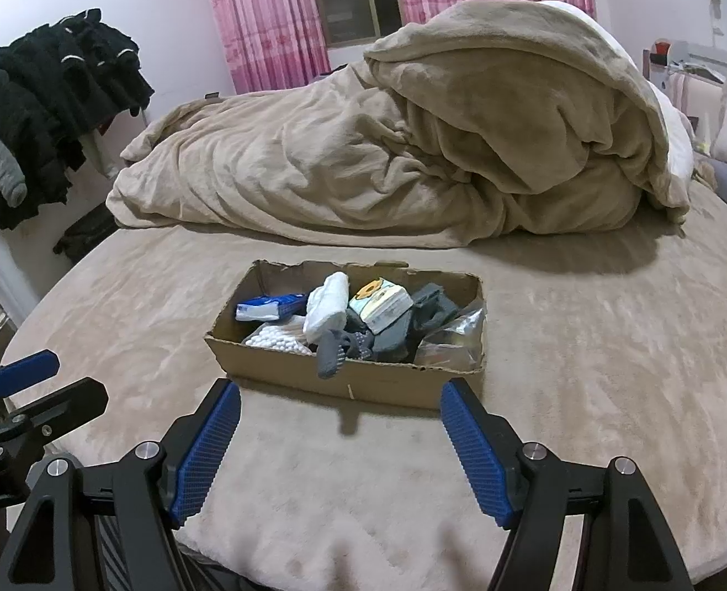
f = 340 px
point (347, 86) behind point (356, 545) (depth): 38cm
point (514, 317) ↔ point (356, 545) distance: 29cm
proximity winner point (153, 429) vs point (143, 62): Point (153, 429)
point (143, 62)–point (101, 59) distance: 75cm
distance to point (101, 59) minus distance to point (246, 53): -128cm
